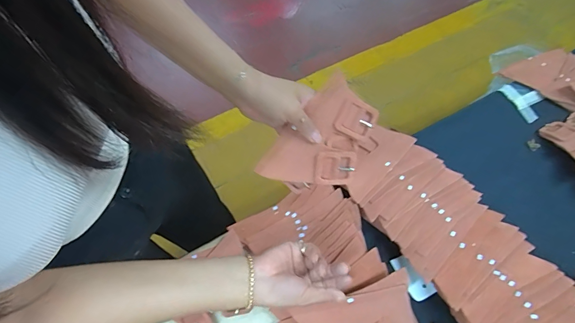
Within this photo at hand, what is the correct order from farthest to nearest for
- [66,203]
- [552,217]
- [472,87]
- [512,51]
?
[472,87]
[512,51]
[552,217]
[66,203]

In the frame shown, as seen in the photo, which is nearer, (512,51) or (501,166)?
(501,166)

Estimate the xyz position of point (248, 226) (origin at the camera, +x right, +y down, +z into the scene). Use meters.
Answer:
(-0.066, 0.111, 0.588)

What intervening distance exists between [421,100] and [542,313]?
55.00 inches

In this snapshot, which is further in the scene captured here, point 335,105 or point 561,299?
point 561,299

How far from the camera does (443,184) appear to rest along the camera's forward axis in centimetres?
57.1

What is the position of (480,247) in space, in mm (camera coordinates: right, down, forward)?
(293, 130, 526)

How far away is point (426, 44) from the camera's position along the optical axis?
1.784 meters

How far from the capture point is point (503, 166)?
25.38 inches

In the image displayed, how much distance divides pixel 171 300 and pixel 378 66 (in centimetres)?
168.3

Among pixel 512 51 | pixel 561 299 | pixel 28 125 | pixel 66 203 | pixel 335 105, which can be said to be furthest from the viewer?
pixel 512 51

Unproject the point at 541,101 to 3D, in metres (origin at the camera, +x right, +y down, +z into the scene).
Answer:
(0.510, -0.120, 0.696)

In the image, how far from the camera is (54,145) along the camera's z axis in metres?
0.232

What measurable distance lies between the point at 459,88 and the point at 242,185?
1.155 m

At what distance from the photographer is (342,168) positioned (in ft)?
1.469

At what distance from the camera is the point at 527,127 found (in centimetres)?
67.8

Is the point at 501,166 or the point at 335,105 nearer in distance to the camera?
the point at 335,105

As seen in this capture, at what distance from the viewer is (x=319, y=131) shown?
0.442m

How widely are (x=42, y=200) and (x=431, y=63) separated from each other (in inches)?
72.27

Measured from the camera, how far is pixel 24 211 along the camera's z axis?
0.233 meters

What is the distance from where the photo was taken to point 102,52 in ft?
0.543

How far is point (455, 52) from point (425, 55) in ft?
0.467

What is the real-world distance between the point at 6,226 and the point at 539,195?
741 millimetres
